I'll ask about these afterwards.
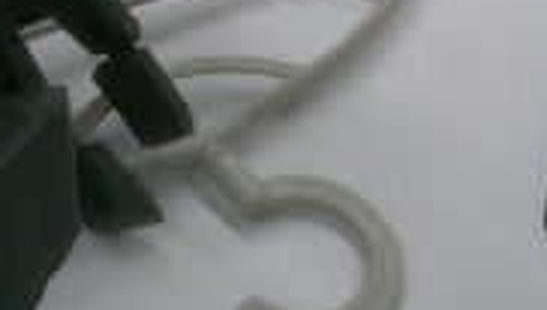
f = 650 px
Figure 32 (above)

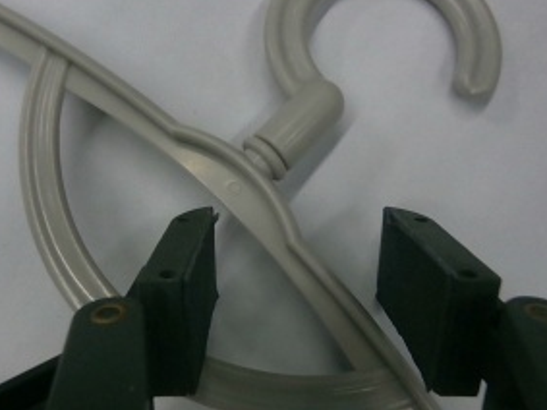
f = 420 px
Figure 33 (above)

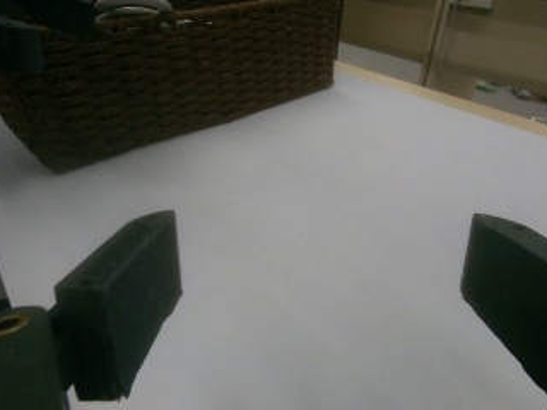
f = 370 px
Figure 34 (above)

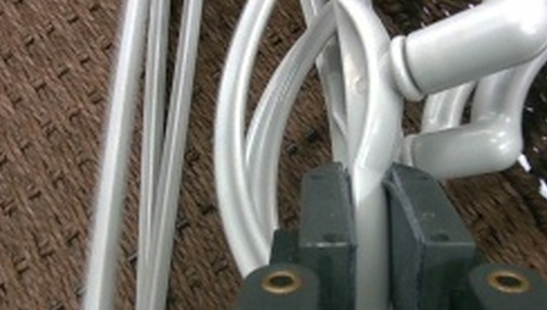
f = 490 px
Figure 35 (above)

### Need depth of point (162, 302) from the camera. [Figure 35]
0.202 m

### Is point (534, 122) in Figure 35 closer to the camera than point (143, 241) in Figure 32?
yes

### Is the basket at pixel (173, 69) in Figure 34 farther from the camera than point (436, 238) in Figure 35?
yes

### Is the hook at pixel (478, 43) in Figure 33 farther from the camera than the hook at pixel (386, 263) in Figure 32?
no

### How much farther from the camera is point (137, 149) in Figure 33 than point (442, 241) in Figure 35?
0.042 m

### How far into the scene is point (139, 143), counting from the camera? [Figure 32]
0.261 m

